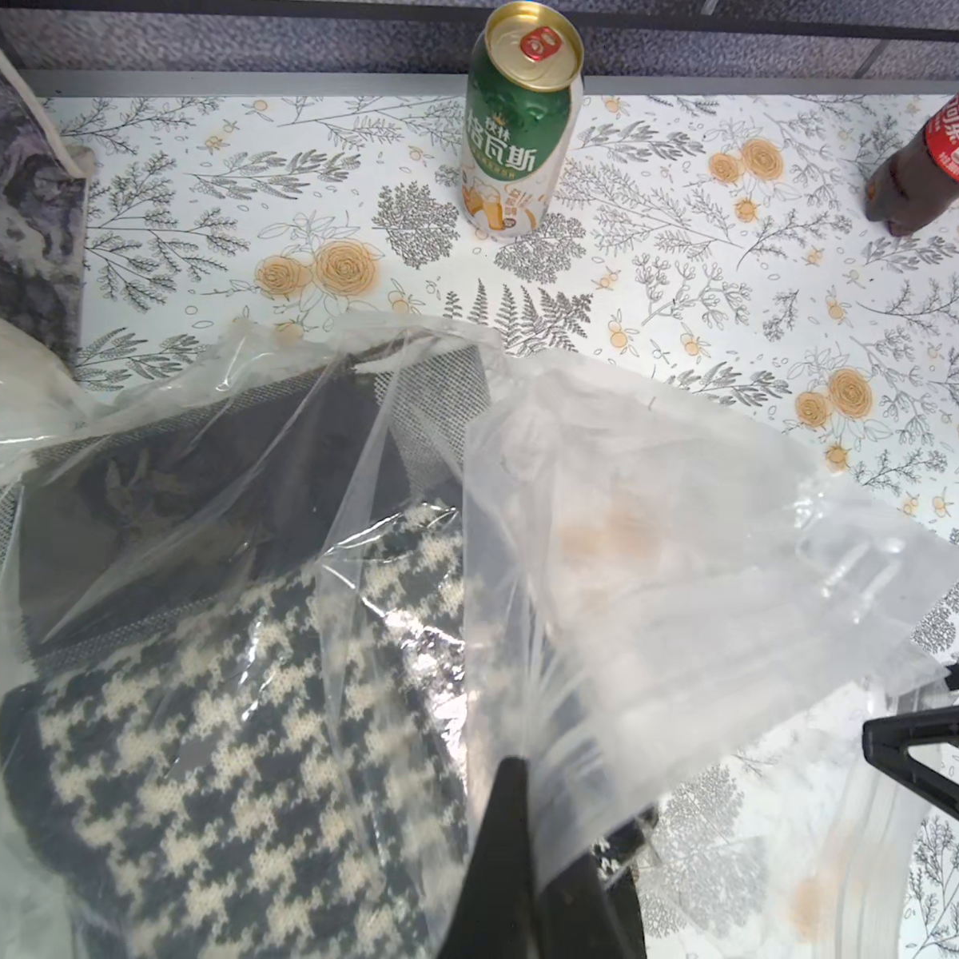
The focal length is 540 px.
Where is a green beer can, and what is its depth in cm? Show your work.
Position in the image: (523, 125)
Endpoints: (464, 113), (575, 125)
Size in pixels = √((575 − 464)² + (125 − 113)²) = 112 px
True size ≈ 6.2 cm
Depth = focal length × true size / size in pixels = 540 × 6.2 / 112 = 29.9 cm
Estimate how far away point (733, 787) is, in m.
0.333
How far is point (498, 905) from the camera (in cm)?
6.3
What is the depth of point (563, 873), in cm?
6.8
